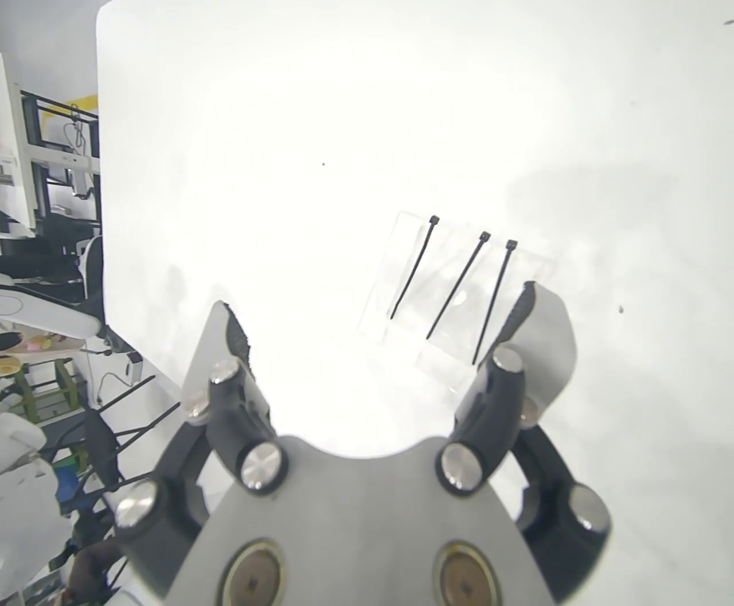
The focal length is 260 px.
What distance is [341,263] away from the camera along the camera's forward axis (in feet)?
0.801

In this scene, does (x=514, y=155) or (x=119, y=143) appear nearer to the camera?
(x=514, y=155)

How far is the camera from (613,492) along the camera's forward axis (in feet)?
0.528

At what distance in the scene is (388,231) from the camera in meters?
0.216

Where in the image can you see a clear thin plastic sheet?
[447, 247]

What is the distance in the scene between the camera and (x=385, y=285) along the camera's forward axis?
0.224m

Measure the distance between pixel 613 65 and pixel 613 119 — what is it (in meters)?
0.027

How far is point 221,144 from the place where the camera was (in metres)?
0.305

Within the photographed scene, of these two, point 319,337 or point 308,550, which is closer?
point 308,550

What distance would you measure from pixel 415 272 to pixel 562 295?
101 millimetres

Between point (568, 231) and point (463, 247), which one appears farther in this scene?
point (463, 247)

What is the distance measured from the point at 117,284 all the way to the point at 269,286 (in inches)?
16.83

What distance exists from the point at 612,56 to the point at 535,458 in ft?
0.652

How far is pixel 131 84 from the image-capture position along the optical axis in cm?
37.6

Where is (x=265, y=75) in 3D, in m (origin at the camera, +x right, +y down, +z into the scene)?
(-0.121, -0.212, 0.260)

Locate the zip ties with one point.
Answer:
(456,284)

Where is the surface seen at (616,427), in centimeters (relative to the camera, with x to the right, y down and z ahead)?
(14.2, 8.8, 15.6)

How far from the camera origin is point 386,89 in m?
0.199

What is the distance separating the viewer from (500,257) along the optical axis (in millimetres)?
176
